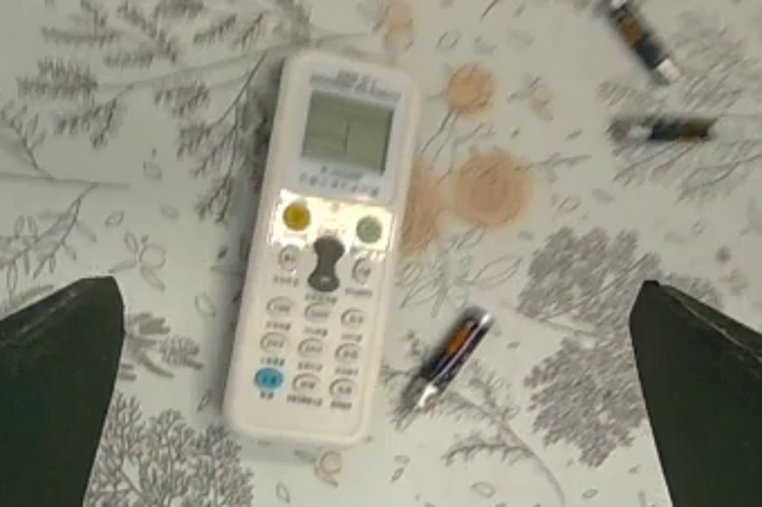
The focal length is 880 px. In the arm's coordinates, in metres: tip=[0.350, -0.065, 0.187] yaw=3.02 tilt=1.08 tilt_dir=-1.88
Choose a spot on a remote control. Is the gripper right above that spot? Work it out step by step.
Remote control: pixel (305, 357)
Where the gripper would land: (241, 323)
Offset right in the picture ≈ 0.020 m
Offset up in the picture ≈ -0.011 m
Picture right, in the arm's axes = (cos(yaw), sin(yaw)) = (cos(3.02), sin(3.02)) = (-0.993, 0.121)
Picture up, in the arm's axes = (-sin(yaw), cos(yaw)) = (-0.121, -0.993)
Move = offset right × picture right + offset up × picture up = 0.020 × (-0.993, 0.121) + (-0.011) × (-0.121, -0.993) = (-0.019, 0.013) m
New position = tip + move = (0.350, -0.065) + (-0.019, 0.013) = (0.331, -0.052) m
Length of the move = √((-0.019)² + 0.013²) = 0.023 m
Lined up (within 0.02 m)? 0.023 ≥ 0.02, so no
